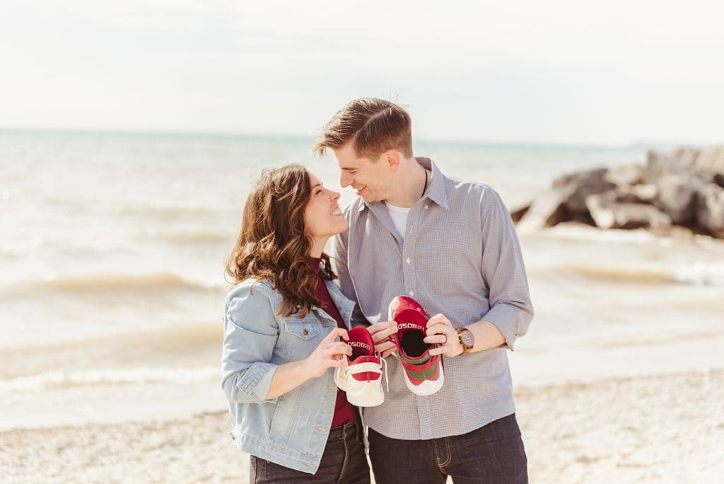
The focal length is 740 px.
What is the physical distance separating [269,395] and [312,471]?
1.19 feet

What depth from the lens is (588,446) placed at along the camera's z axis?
5.52 meters

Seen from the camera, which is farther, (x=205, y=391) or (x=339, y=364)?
(x=205, y=391)

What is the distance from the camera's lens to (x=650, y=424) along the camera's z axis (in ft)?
19.4

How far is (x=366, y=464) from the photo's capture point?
3018 millimetres

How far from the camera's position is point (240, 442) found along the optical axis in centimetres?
287

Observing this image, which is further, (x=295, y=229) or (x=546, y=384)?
(x=546, y=384)

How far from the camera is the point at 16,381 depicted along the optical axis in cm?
693

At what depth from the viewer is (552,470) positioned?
16.9 feet

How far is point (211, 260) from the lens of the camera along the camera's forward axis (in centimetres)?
1369

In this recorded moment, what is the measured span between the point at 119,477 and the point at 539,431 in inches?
123

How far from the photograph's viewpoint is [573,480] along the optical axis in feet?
16.3

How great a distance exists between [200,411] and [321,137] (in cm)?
366

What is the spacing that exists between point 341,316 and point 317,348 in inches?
16.5

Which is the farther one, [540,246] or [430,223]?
[540,246]

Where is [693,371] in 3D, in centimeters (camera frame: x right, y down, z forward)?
(324, 126, 725)

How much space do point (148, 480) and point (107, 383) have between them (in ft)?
7.04

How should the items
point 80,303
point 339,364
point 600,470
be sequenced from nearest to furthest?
1. point 339,364
2. point 600,470
3. point 80,303

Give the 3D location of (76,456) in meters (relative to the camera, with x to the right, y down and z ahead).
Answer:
(-2.06, 1.54, 5.34)

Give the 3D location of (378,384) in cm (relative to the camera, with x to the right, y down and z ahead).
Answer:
(6, 52, 271)

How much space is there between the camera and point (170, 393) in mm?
6691

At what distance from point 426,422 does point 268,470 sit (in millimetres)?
645

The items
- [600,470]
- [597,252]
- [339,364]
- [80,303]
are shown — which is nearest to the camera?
[339,364]
